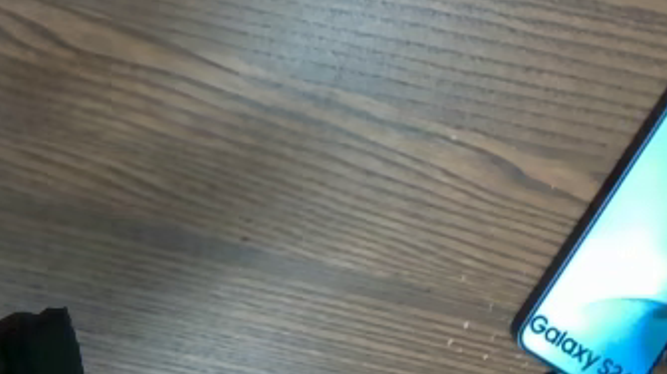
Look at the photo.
1. the camera and the spot at pixel <556, 319> less than 38cm apart?
(A) No (B) Yes
(B) Yes
2. the camera and the spot at pixel <142, 58> less than 20cm apart?
(A) Yes (B) No
(B) No
3. the camera and the spot at pixel <48, 158> less than 12cm apart?
(A) No (B) Yes
(A) No
4. the camera and the spot at pixel <441, 255> less than 70cm apart?
(A) Yes (B) No
(A) Yes
5. the camera and the spot at pixel <204, 343> less than 10cm apart?
(A) Yes (B) No
(B) No
6. the camera and the spot at pixel <446, 46> less than 12cm apart?
(A) Yes (B) No
(B) No
7. Find the depth of the spot at pixel <104, 38>.
(A) 109.0cm (B) 40.1cm (C) 24.4cm (D) 66.2cm
(C) 24.4cm
8. Report the point-to-point distance between the spot at pixel <441, 255> and the spot at pixel <104, 38>.
(A) 27.2cm (B) 6.2cm (C) 10.1cm (D) 16.6cm
(D) 16.6cm
